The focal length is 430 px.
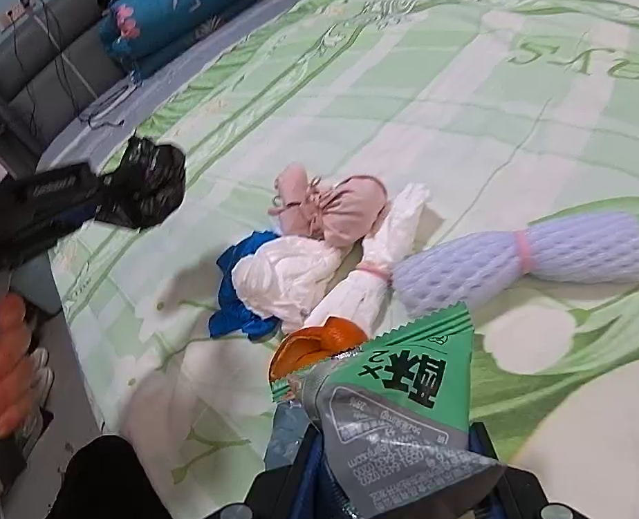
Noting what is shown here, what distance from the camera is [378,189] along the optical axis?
29.6 cm

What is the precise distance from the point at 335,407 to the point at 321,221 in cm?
20.3

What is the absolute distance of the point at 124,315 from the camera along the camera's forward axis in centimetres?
40.9

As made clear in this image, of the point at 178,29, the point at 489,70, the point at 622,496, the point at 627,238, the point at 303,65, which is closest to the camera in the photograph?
the point at 622,496

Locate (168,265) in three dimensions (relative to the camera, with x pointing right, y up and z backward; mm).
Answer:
(-160, -2, -430)

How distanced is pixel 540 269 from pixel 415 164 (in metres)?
0.176

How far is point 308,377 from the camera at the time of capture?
0.124 m

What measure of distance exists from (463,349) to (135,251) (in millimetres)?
464

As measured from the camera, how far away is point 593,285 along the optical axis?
0.681ft

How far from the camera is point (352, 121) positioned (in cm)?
45.6

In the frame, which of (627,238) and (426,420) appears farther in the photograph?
(627,238)

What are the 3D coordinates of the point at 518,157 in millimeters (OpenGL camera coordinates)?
(154, 87, -307)

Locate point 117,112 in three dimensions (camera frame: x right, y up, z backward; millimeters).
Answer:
(-693, 512, -1267)

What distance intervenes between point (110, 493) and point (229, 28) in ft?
4.733

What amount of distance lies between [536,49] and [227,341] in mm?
442

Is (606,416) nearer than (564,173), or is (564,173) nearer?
(606,416)

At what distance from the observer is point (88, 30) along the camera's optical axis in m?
1.532

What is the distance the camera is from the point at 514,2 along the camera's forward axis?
0.508m

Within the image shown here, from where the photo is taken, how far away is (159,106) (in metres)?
0.962

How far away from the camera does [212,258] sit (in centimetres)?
39.8

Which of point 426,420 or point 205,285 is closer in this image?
point 426,420

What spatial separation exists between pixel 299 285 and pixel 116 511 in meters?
0.205

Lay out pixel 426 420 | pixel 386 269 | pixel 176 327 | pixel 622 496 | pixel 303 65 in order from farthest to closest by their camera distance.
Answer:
pixel 303 65 > pixel 176 327 > pixel 386 269 > pixel 622 496 > pixel 426 420
